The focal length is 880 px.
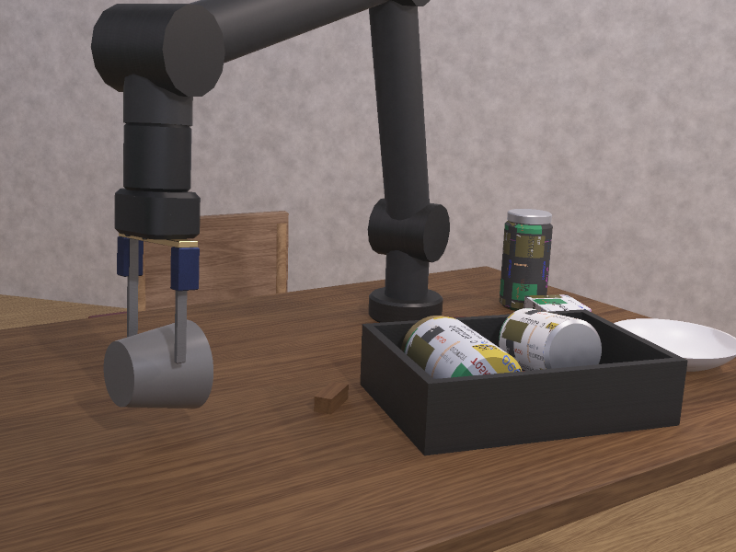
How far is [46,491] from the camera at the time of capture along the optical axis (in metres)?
0.769

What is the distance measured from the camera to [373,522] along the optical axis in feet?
2.422

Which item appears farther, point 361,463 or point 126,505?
point 361,463

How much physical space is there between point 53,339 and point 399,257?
1.598 feet

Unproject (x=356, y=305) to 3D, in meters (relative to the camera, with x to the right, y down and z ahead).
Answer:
(-0.018, 0.047, 1.379)

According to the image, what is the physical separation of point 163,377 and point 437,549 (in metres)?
0.310

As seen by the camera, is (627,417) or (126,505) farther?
(627,417)

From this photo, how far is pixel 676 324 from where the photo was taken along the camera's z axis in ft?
4.056

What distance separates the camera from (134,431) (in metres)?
0.896

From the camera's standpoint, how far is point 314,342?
3.920ft

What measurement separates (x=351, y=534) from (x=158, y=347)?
0.271 meters

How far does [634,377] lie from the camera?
926 millimetres

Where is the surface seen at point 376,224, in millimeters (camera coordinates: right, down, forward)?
(13, -74, 1277)

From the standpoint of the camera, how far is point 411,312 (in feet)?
4.168

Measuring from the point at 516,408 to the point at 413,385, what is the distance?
10.6 cm

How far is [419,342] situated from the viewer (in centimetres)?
97.9

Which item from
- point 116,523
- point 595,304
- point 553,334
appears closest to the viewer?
point 116,523
